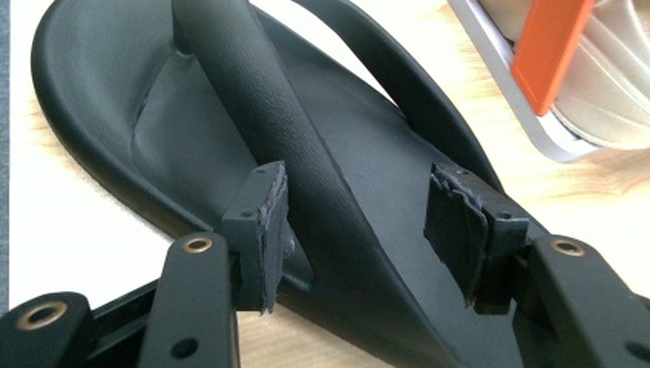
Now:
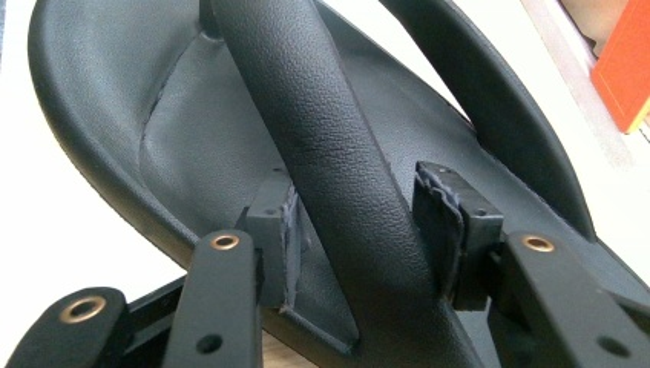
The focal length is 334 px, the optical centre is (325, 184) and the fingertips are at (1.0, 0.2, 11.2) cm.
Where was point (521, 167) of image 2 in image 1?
[445, 147]
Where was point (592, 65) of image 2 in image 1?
[511, 61]
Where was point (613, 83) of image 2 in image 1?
[527, 75]
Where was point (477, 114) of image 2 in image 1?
[405, 104]
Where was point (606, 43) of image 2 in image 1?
[519, 42]
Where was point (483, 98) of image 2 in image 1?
[408, 93]
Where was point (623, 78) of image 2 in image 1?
[534, 71]
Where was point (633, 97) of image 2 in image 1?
[542, 86]
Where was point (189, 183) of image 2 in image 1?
[175, 170]
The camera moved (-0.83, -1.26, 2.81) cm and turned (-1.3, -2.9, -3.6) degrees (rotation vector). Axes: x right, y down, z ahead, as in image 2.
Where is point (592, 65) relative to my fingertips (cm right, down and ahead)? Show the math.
Same point in image 1: (511, 61)
Lens distortion: small
With the camera's turn undone = (511, 61) rotated by (1.3, 2.9, 3.6) degrees = (544, 61)
Parallax in x = 544 - 592 = -48 px
Pixels from centre = 544 - 325 = 219 px
Depth = (focal length * move right - pixels from centre * move ahead) / parallax = (334 * (-0.83) - 219 * 2.81) / (-48) = (-277.22 - 615.39) / (-48) = -892.61 / (-48) = 18.6 cm
Right of the camera ≈ 15.1 cm
Down from the camera ≈ -6.7 cm
Offset = (right, down, depth) - fingertips = (15.1, -6.7, 18.6) - (1.0, 0.2, 11.2) = (14.1, -6.9, 7.4) cm
Would closing now pinch that exact spot? no
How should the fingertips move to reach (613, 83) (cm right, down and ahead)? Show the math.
Same point in image 1: (527, 75)
Lens distortion: small
With the camera's turn undone = (527, 75) rotated by (1.3, 2.9, 3.6) degrees = (560, 77)
Parallax in x = 560 - 613 = -53 px
Pixels from centre = 560 - 325 = 235 px
Depth = (focal length * move right - pixels from centre * move ahead) / parallax = (334 * (-0.83) - 235 * 2.81) / (-53) = (-277.22 - 660.35) / (-53) = -937.57 / (-53) = 17.7 cm
Right of the camera ≈ 15.5 cm
Down from the camera ≈ -5.4 cm
Offset = (right, down, depth) - fingertips = (15.5, -5.4, 17.7) - (1.0, 0.2, 11.2) = (14.5, -5.6, 6.5) cm
Would closing now pinch that exact spot? no
